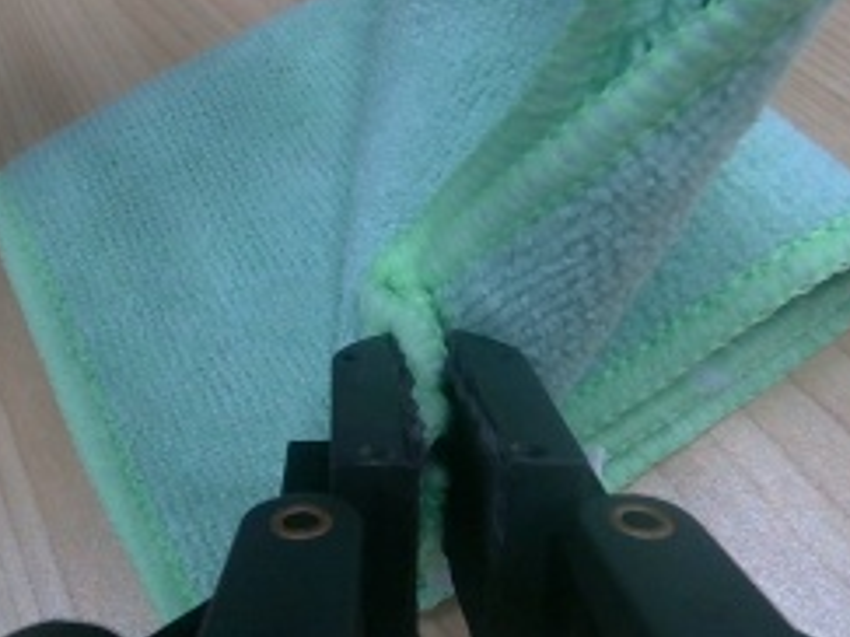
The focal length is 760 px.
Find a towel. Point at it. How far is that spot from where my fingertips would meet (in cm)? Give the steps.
Where the fingertips would meet: pixel (415, 400), depth ≈ 11.2 cm
Towel: pixel (669, 246), depth ≈ 8.6 cm
Forward = object depth - fingertip depth = 8.6 - 11.2 = -2.6 cm
Right of the fingertips ≈ 2.7 cm
Down from the fingertips ≈ -1.9 cm
Total distance = sqrt(forward^2 + right^2 + down^2) = sqrt((-2.6)^2 + 2.7^2 + (-1.9)^2) = 4.2 cm
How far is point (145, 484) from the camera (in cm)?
11.0
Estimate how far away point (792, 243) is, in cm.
8.5
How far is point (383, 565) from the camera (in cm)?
7.4
